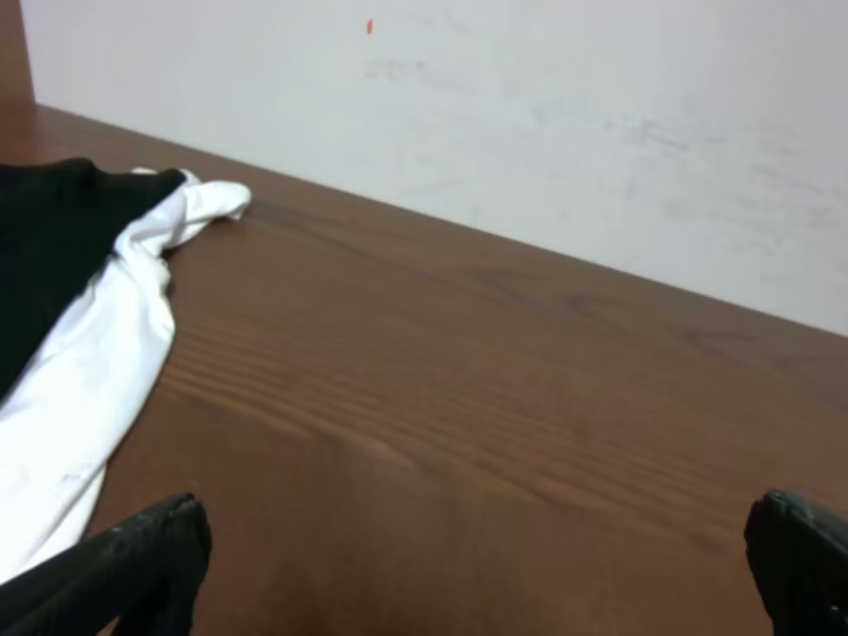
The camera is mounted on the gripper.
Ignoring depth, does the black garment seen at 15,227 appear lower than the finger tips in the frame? Nope.
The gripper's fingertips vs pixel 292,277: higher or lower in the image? Lower.
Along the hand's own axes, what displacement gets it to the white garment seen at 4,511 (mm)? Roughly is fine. Left: 198 mm; down: 104 mm; forward: 106 mm.
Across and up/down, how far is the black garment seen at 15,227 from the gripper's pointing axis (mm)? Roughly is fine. Left: 312 mm; down: 40 mm.
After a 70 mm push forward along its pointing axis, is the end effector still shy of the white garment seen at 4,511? Yep.
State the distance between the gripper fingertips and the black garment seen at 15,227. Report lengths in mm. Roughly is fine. 433 mm.
